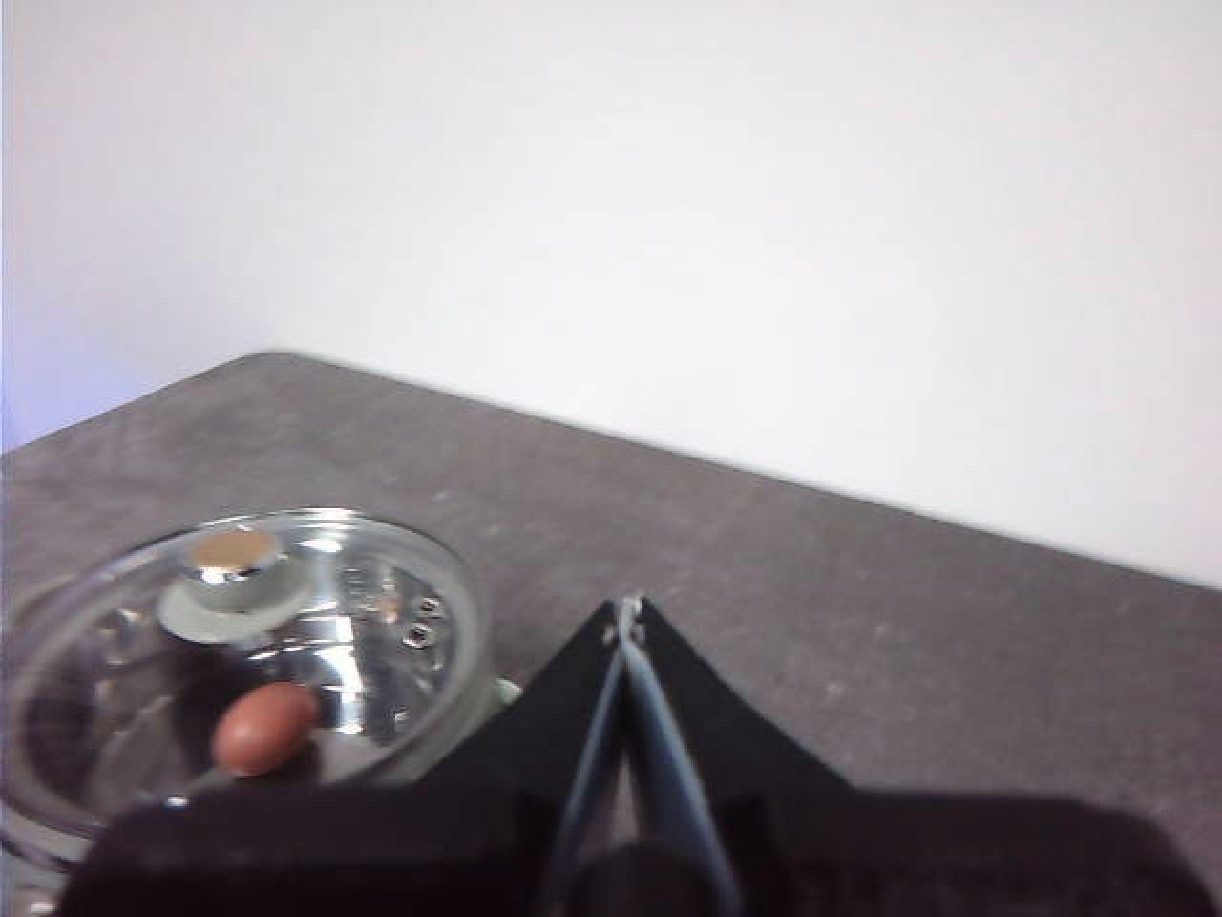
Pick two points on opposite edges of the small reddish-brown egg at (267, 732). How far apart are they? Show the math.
Real size: about 4.3 cm
Edges: (239, 698), (290, 760)
Apparent size = sqrt((290 - 239)^2 + (760 - 698)^2) = 80 px
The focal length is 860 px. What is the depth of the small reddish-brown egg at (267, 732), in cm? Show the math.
Depth = focal length * real size / apparent size = 860 * 4.3 / 80 = 46.2 cm
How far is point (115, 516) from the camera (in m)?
0.770
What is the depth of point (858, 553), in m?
0.761
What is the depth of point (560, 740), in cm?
8.7
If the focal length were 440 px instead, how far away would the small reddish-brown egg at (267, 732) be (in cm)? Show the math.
Depth = focal length * real size / apparent size = 440 * 4.3 / 80 = 23.6 cm
